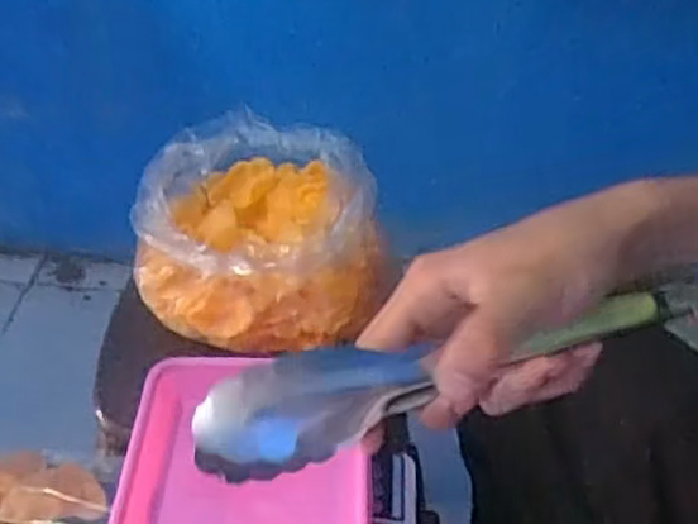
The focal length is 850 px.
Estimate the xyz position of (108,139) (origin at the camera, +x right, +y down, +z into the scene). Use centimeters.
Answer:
(-41.8, -21.1, 142.7)

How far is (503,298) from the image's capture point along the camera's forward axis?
34.2cm

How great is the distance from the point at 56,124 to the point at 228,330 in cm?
83.0

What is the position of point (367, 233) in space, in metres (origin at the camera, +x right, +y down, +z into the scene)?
(0.014, -0.025, 0.731)

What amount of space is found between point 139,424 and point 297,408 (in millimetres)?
336

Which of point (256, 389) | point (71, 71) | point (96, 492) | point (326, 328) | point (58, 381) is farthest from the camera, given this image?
point (58, 381)

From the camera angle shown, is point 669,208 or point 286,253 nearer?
point 669,208

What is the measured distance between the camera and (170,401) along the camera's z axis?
66.7cm

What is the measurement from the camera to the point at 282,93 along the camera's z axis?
1318 millimetres

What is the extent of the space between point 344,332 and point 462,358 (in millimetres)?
396

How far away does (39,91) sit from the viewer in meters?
1.308

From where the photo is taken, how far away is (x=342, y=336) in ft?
2.426

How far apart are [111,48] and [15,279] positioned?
62.5 cm

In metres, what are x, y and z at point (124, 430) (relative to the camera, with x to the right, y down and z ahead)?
(-0.198, 0.148, 0.734)

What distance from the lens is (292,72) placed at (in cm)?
125.9

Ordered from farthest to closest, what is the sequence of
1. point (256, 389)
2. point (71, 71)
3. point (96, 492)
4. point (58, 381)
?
point (58, 381) > point (71, 71) > point (96, 492) > point (256, 389)

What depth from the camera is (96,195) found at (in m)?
1.555

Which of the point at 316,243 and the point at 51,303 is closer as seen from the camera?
the point at 316,243

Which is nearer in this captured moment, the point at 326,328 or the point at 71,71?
the point at 326,328

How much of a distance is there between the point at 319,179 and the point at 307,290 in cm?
13.4

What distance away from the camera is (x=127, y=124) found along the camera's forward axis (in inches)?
54.59

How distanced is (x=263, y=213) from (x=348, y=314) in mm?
153

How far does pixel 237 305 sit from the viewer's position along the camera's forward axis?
711 millimetres
